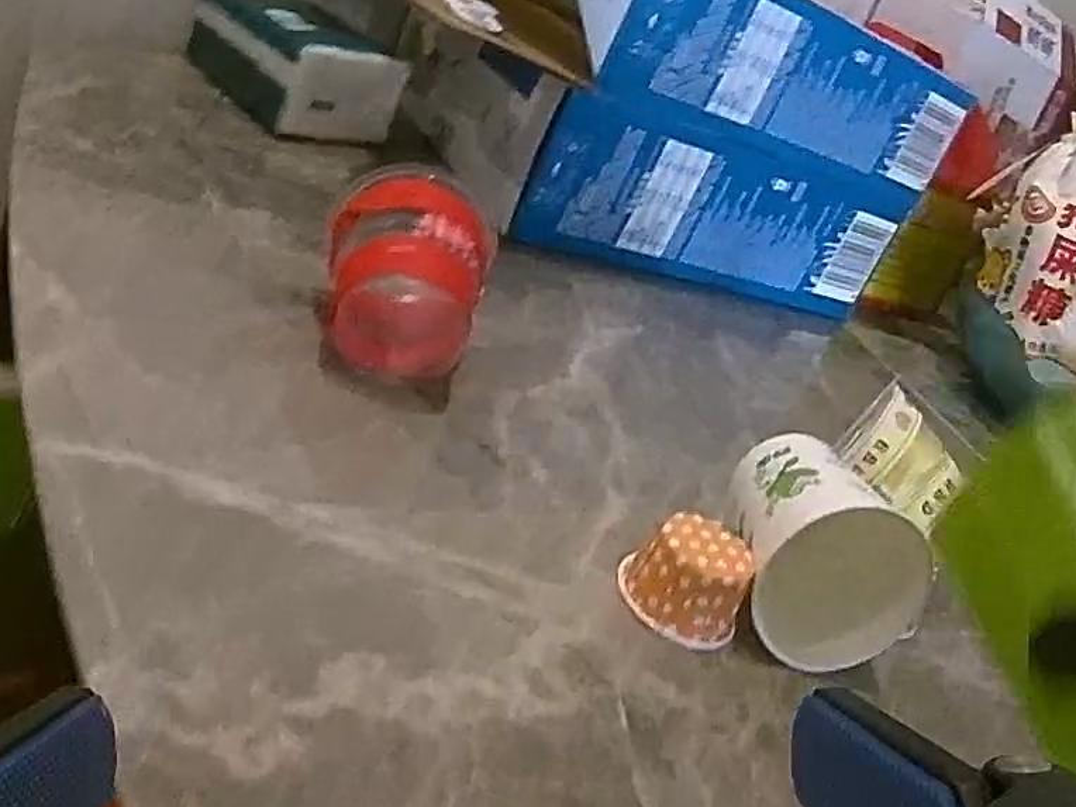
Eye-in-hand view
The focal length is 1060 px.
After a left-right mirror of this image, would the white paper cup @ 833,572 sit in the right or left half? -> Left
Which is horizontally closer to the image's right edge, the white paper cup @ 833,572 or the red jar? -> The white paper cup
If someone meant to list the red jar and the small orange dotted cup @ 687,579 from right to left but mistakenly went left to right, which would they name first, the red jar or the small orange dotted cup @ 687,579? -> The red jar
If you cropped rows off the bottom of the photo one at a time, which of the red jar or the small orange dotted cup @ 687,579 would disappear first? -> The small orange dotted cup
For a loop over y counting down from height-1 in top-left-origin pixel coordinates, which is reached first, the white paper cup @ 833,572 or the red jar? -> The white paper cup
